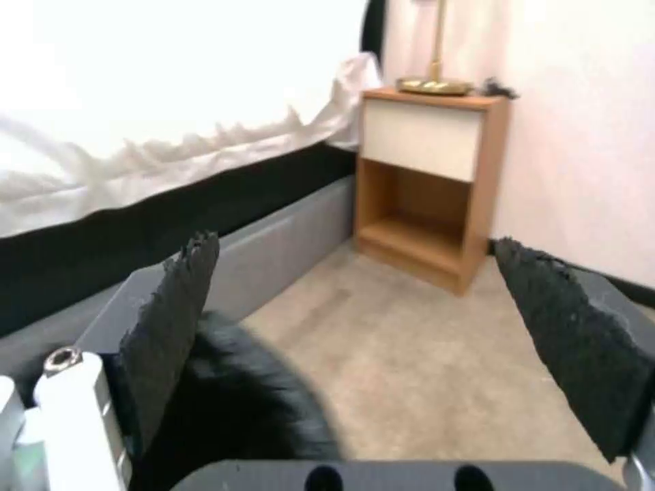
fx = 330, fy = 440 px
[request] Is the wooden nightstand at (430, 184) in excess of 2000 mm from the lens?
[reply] No
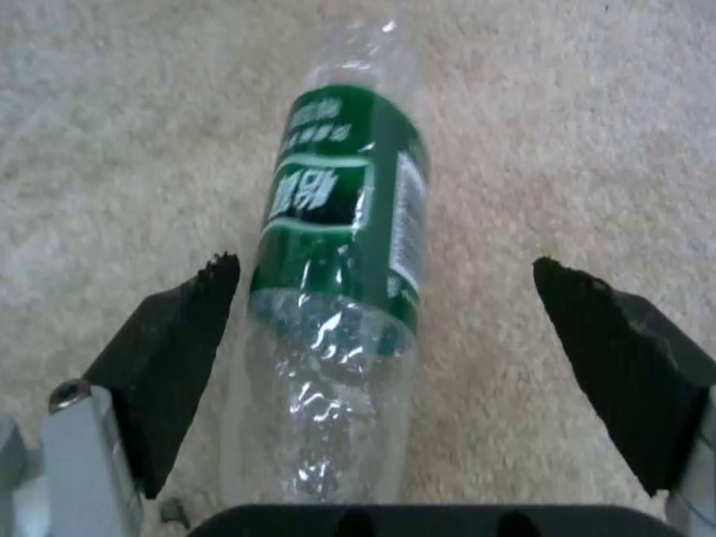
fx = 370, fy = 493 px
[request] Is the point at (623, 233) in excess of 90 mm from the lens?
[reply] Yes
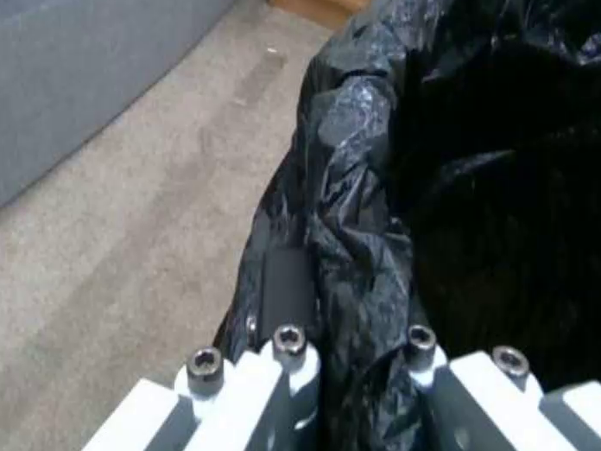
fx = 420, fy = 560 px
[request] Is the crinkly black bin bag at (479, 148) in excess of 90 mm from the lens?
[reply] Yes
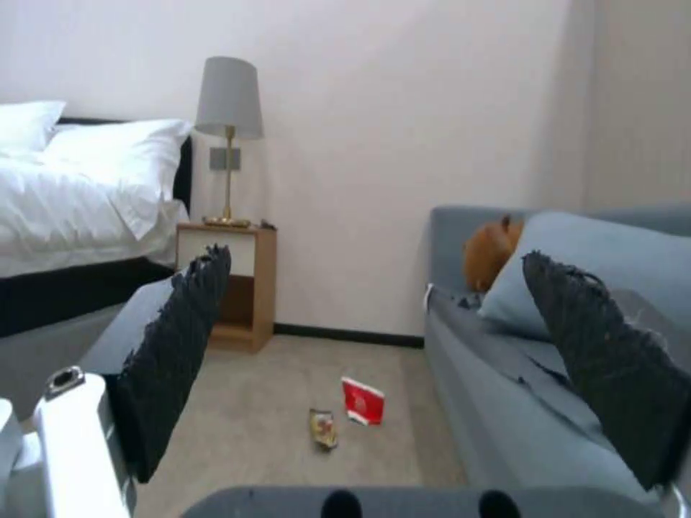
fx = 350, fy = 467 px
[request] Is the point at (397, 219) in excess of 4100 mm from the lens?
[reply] No
